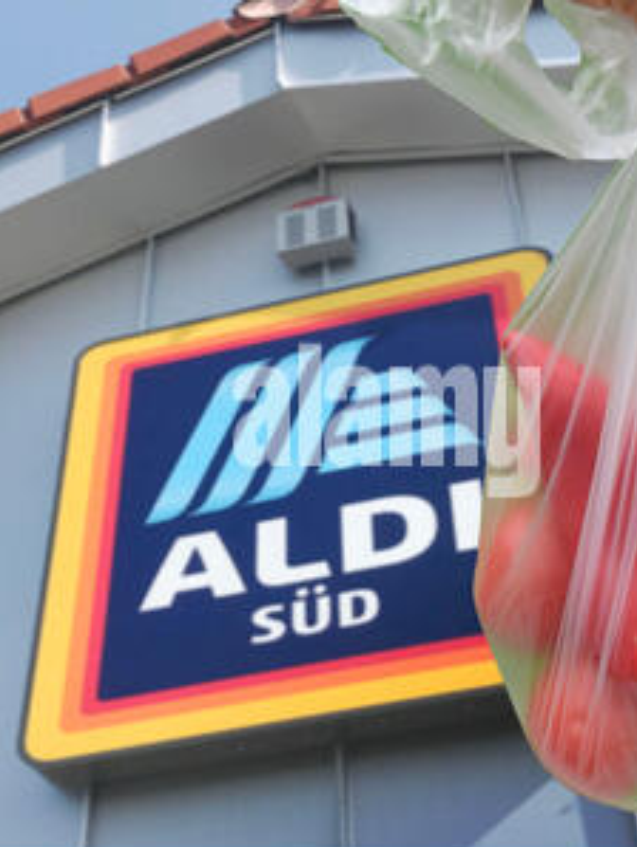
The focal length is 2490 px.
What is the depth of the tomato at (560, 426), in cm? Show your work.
Edge pixels: (518, 334), (575, 541)
Real size: about 6.9 cm
Size in pixels = sqrt((575 - 518)^2 + (541 - 334)^2) = 215 px
Depth = focal length * real size / size in pixels = 2490 * 6.9 / 215 = 79.9 cm
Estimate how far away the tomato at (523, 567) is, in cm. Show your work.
Edge pixels: (532, 503), (507, 640)
Real size: about 4.5 cm
Size in pixels = sqrt((532 - 507)^2 + (640 - 503)^2) = 139 px
Depth = focal length * real size / size in pixels = 2490 * 4.5 / 139 = 80.6 cm
